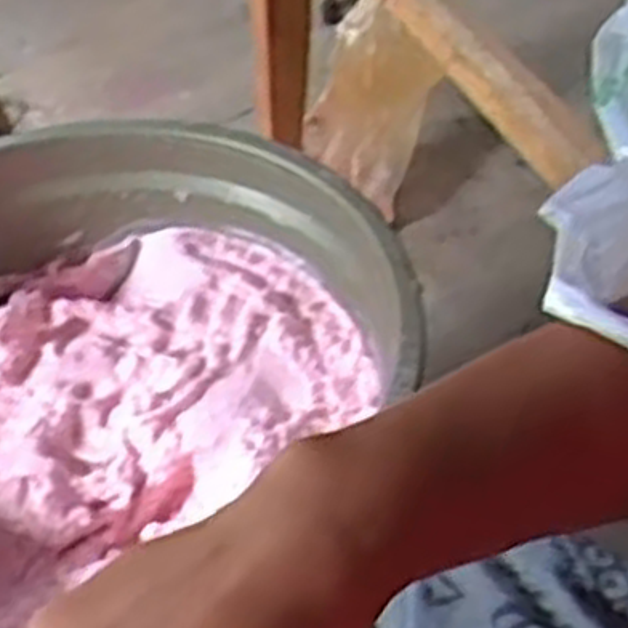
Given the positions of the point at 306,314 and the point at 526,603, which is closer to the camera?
the point at 526,603

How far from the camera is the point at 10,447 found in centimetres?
78.1

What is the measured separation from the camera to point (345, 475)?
1.140 ft

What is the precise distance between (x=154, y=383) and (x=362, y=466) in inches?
18.49

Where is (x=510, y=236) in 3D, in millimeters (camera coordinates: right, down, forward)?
(200, -79, 1250)

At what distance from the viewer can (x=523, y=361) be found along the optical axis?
0.398m

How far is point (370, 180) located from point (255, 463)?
1.943 ft

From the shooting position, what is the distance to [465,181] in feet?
4.428

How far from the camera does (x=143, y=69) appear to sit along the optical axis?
147.9 cm

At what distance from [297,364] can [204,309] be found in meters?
0.084

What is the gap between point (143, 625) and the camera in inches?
12.21

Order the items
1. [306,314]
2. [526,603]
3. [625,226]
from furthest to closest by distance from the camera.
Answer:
[306,314], [526,603], [625,226]

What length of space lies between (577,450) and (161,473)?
1.425 feet

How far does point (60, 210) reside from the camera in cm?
91.0

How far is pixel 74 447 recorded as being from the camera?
791 millimetres

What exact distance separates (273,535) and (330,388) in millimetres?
477

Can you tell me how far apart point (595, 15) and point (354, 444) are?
1.257 metres

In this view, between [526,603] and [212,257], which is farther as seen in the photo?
[212,257]

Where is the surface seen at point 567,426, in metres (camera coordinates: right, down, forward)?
(0.083, 0.037, 0.393)

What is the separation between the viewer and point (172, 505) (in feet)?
2.593

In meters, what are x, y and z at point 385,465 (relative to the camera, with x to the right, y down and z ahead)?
(0.021, 0.044, 0.354)

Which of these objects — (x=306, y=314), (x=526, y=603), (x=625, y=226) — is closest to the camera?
(x=625, y=226)
